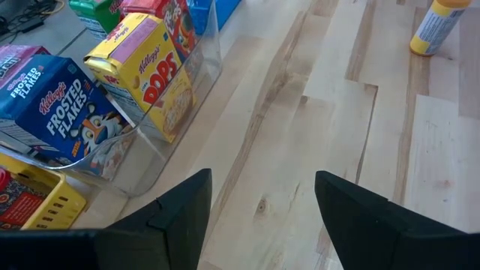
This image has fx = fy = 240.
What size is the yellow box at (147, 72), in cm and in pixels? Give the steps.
Actual size ≈ 12.4 cm
Endpoints: (114, 30), (185, 119)
Size in pixels = √((185 - 114)² + (119 - 30)²) = 114 px
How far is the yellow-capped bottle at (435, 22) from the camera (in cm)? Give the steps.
Actual size ≈ 3.6 cm
Endpoints: (425, 15), (450, 32)
Size in pixels = √((450 - 425)² + (32 - 15)²) = 30 px
Distance from the camera = focal length × actual size / size in pixels = 240 × 3.6 / 30 = 28.8 cm
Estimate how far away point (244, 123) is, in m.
0.307
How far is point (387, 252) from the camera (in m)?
0.062
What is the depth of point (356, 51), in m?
0.348
